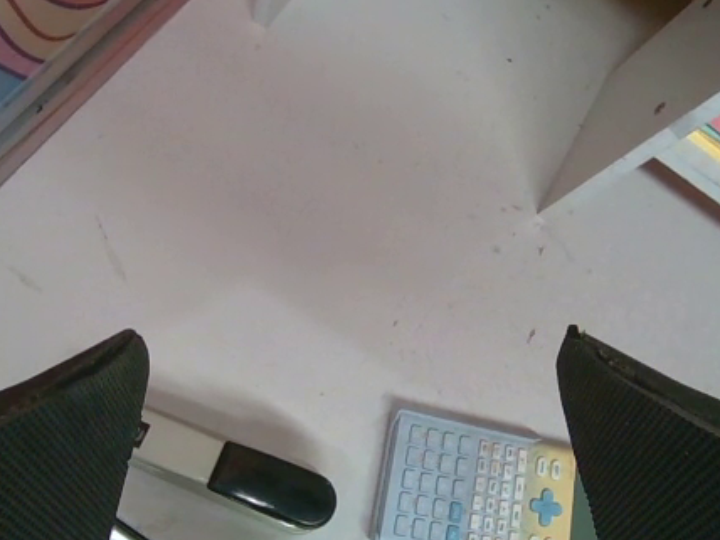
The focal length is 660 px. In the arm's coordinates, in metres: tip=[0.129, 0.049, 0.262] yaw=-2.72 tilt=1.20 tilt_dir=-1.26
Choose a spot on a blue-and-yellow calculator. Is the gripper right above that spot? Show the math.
Blue-and-yellow calculator: at (492, 492)
Spot straight below the gripper: (237, 423)
Gap right in the image ≈ 0.151 m
Gap up in the image ≈ -0.039 m
Image right, in the arm's axes = (cos(yaw), sin(yaw)) = (cos(-2.72), sin(-2.72)) = (-0.912, -0.409)
Image up, in the arm's axes = (-sin(yaw), cos(yaw)) = (0.409, -0.912)
Move = gap right × image right + gap up × image up = 0.151 × (-0.912, -0.409) + (-0.039) × (0.409, -0.912) = (-0.154, -0.026) m
Goal = tip + move = (0.129, 0.049) + (-0.154, -0.026) = (-0.025, 0.023) m
Length of the move = √((-0.154)² + (-0.026)²) = 0.156 m
Lined up (within 0.02 m)? 0.156 ≥ 0.02, so no
